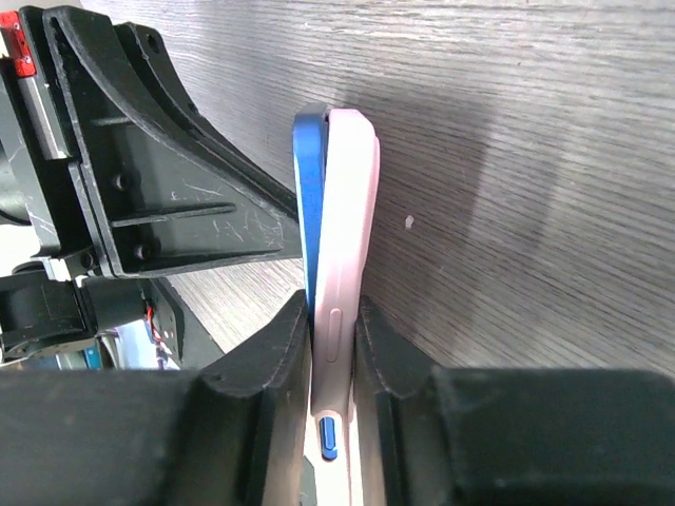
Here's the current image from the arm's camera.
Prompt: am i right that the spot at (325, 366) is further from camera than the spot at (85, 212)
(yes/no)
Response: No.

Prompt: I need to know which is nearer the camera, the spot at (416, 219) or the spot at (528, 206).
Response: The spot at (528, 206).

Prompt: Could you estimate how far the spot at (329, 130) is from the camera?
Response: 10.4 centimetres.

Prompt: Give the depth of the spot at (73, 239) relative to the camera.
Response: 15.9 centimetres.

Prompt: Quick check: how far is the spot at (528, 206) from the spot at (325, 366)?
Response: 7.4 centimetres.

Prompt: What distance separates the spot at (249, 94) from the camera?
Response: 22.1 centimetres.

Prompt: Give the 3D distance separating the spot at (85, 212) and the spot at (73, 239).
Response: 1.2 centimetres.

